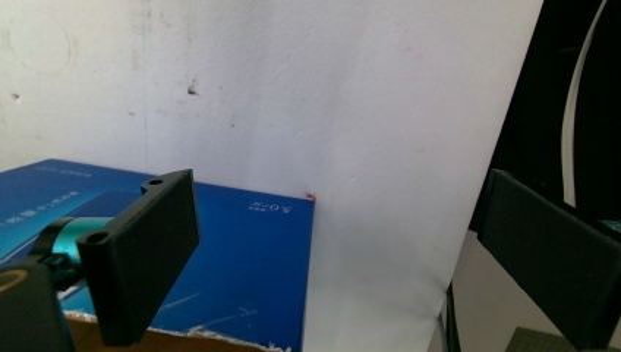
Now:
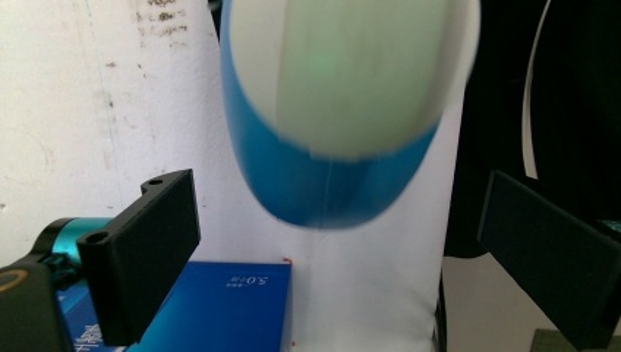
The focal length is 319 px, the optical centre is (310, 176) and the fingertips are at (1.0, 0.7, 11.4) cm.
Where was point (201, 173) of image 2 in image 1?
[234, 89]
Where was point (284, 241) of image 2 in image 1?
[311, 175]
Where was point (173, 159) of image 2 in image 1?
[207, 68]
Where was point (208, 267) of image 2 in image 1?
[230, 191]
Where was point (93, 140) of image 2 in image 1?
[122, 34]
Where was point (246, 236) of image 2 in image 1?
[272, 164]
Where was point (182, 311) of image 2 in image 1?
[208, 233]
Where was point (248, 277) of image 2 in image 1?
[271, 205]
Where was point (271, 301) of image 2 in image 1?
[295, 238]
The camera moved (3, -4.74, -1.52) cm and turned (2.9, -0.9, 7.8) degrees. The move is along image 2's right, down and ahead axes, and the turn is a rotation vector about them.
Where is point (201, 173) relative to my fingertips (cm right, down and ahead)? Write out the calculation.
In image 1: (234, 89)
Lens distortion: small
With the camera's turn undone = (234, 89) rotated by (-2.9, 0.9, -7.8) degrees = (230, 117)
Shift in y = 117 - 173 = -56 px
Pixels from centre = 117 - 176 = -59 px
Depth = (focal length * move down - pixels from centre * move ahead) / shift = (319 * (-4.74) - (-59) * (-1.52)) / (-56) = (-1512.06 - 89.68) / (-56) = -1601.74 / (-56) = 28.6 cm
Right of the camera = (x - centre x) * depth / focal length = (201 - 310) * 28.6 / 319 = -9.8 cm
Down from the camera = (y - centre y) * depth / focal length = (173 - 176) * 28.6 / 319 = -0.3 cm
From the fingertips = (right, down, depth) - fingertips = (-9.8, -0.3, 28.6) - (1.0, 0.7, 11.4) = (-10.8, -1.0, 17.2) cm
Is that point where the fingertips would close? no
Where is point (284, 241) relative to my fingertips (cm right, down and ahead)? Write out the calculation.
In image 1: (311, 175)
Lens distortion: small
With the camera's turn undone = (311, 175) rotated by (-2.9, 0.9, -7.8) degrees = (317, 191)
Shift in y = 191 - 241 = -50 px
Pixels from centre = 191 - 176 = 15 px
Depth = (focal length * move down - pixels from centre * move ahead) / shift = (319 * (-4.74) - 15 * (-1.52)) / (-50) = (-1512.06 - (-22.8)) / (-50) = -1489.26 / (-50) = 29.8 cm
Right of the camera = (x - centre x) * depth / focal length = (284 - 310) * 29.8 / 319 = -2.4 cm
Down from the camera = (y - centre y) * depth / focal length = (241 - 176) * 29.8 / 319 = 6.1 cm
From the fingertips = (right, down, depth) - fingertips = (-2.4, 6.1, 29.8) - (1.0, 0.7, 11.4) = (-3.4, 5.4, 18.4) cm
Is that point where the fingertips would close? no
